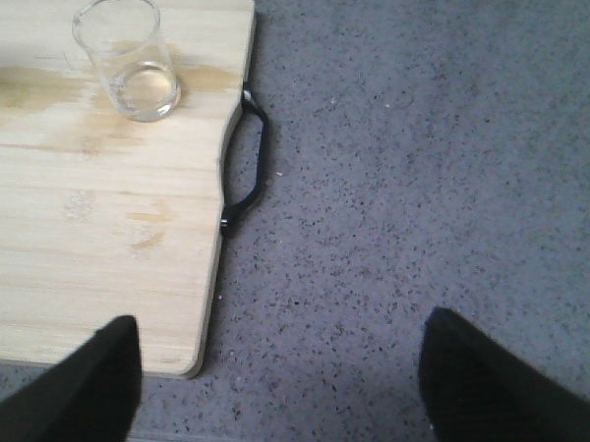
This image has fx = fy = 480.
[INFO] the pale wooden board @ (96, 205) left-right relation to gripper: left
[INFO] the black handle @ (231, 211) left or right of hand: left
[INFO] forward distance from the fingertips along the gripper's pointing direction to the pale wooden board @ (96, 205) (cm): 17.0
[INFO] fingertips to the black handle @ (231, 211) along approach axis (cm): 17.2
